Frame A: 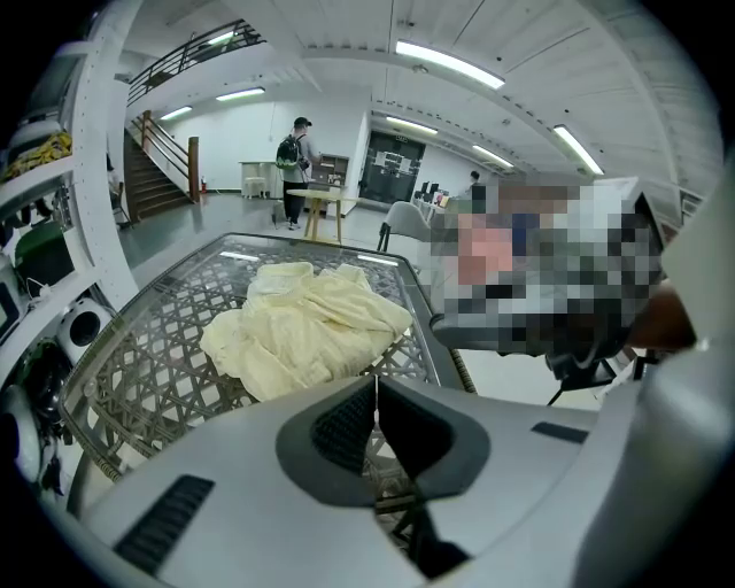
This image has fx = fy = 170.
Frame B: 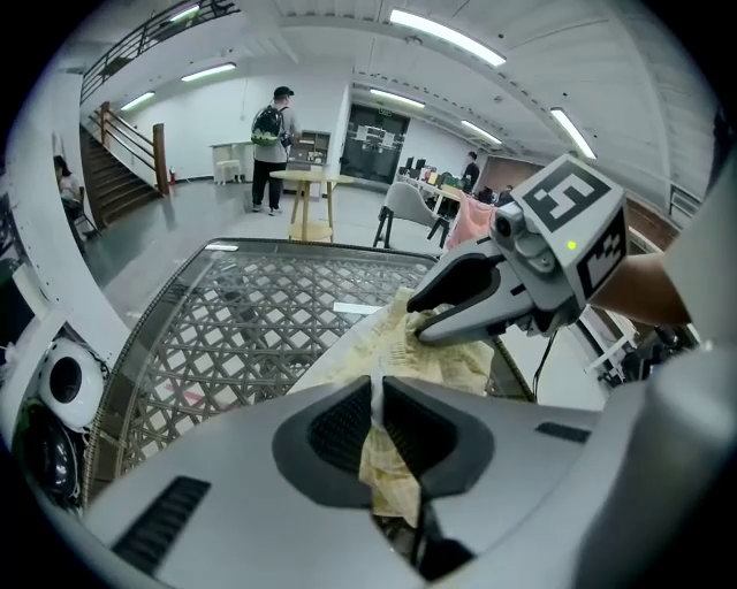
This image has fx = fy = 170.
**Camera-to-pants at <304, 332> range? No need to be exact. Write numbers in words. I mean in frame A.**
eighteen centimetres

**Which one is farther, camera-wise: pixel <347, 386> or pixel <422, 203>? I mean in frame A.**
pixel <422, 203>

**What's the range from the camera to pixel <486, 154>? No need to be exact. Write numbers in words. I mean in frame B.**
four hundred thirty-one centimetres

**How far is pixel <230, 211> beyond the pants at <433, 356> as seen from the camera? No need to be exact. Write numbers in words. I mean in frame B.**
one hundred seventy-five centimetres

